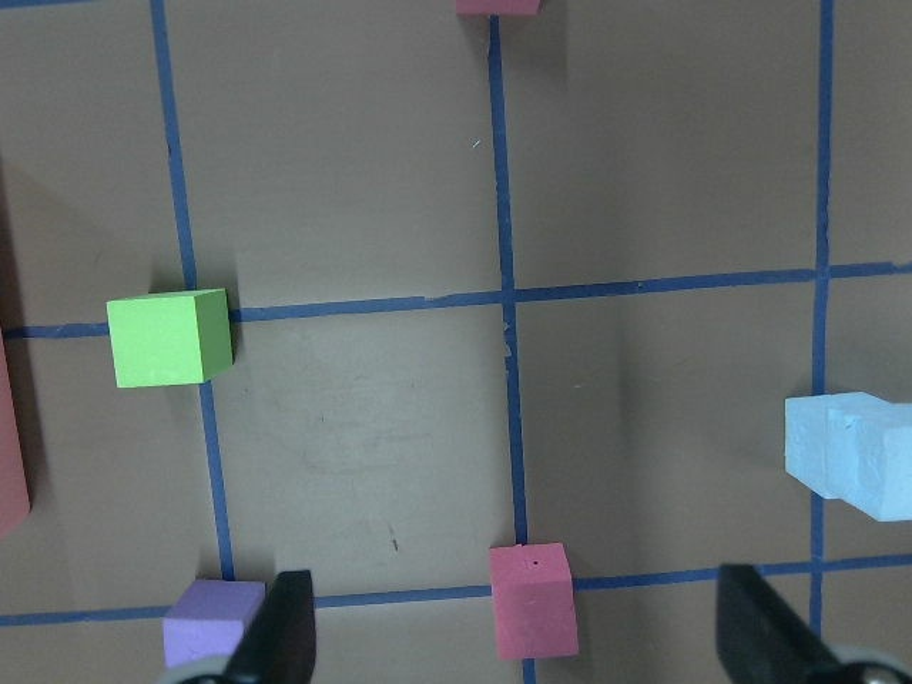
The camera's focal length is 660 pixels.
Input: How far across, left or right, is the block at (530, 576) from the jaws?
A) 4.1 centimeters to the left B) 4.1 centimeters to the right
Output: B
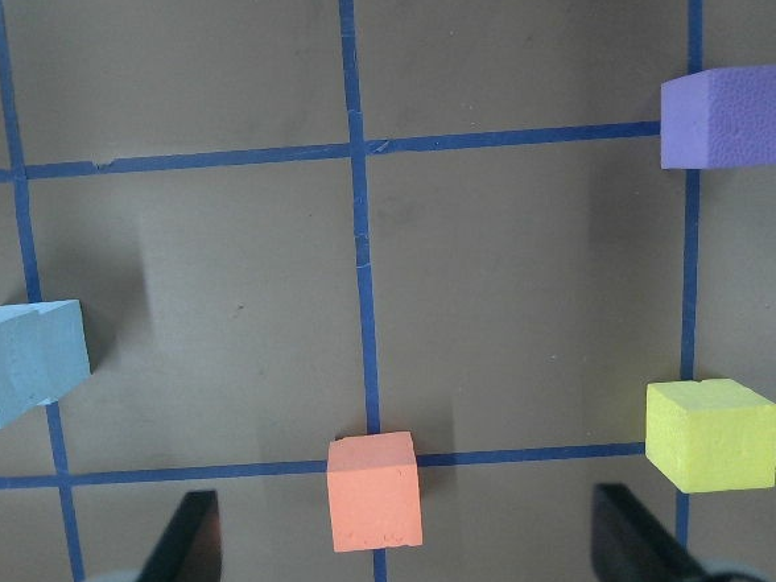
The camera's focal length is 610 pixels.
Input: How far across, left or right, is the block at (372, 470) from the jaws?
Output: 0.2 centimeters to the left
